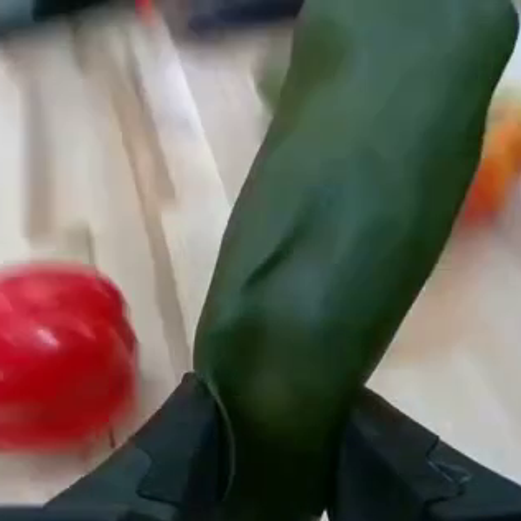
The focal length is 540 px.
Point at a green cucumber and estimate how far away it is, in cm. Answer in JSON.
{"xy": [355, 188], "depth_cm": 8.2}
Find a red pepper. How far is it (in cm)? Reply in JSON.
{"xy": [37, 347], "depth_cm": 20.6}
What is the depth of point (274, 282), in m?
0.086
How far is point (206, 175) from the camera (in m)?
0.356
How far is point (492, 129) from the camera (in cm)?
26.0
